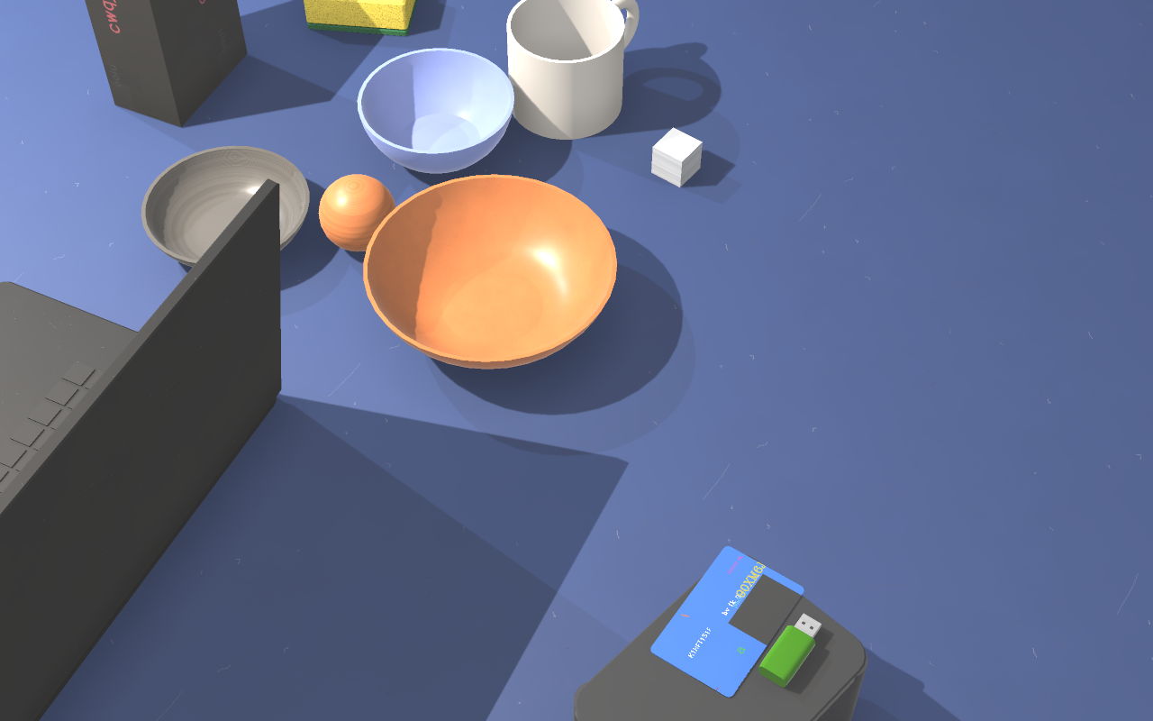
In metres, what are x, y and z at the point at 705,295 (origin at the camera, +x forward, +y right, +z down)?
(1.180, 0.094, -0.048)

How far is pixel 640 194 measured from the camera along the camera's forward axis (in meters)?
1.245

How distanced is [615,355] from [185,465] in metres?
0.313

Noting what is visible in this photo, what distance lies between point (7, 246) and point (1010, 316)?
2.431 feet

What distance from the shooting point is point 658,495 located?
42.06 inches

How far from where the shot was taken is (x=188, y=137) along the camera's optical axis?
1.284 m

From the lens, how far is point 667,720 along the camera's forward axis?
35.07 inches

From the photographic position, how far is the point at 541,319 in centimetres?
115.9

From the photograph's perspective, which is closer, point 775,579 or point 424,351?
point 775,579

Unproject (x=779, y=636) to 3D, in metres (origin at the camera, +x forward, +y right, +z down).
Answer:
(0.924, 0.116, 0.158)

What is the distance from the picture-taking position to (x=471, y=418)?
3.635 feet

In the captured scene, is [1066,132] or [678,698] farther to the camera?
[1066,132]

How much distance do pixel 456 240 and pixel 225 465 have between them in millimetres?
245

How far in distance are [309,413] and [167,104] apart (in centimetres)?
32.2

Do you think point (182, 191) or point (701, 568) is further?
point (182, 191)

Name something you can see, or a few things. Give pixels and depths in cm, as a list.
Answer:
- bowl [436, 108]: 129.4 cm
- ball [354, 210]: 116.4 cm

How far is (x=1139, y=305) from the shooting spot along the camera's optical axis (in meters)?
1.175

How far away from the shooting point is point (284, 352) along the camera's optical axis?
114.4cm
